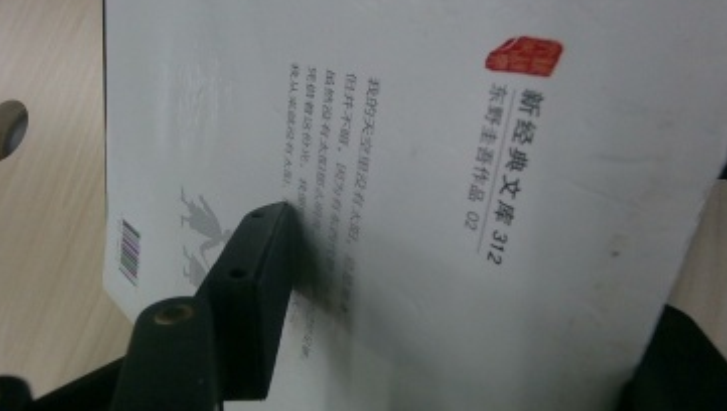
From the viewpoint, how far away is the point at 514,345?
0.074m

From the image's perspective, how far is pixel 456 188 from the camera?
3.16 inches

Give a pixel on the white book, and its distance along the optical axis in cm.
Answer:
(440,168), 8.2 cm

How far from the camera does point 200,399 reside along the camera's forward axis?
5.2cm

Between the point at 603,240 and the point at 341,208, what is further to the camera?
the point at 341,208

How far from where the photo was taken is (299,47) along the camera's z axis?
0.108m

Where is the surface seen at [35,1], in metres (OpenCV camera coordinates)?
(-0.265, -0.165, 0.339)

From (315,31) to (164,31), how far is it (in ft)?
0.324

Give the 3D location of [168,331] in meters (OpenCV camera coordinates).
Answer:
(-0.030, 0.019, 0.065)

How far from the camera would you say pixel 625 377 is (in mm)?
65

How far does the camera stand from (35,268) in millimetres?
272

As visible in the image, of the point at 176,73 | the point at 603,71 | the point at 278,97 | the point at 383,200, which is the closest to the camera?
the point at 603,71

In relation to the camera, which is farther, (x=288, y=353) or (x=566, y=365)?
(x=288, y=353)

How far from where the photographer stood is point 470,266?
3.11 inches

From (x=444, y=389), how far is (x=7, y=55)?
1.371ft

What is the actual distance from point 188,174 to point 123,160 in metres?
0.058

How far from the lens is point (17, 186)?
0.293m

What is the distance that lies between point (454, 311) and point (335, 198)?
0.036 m
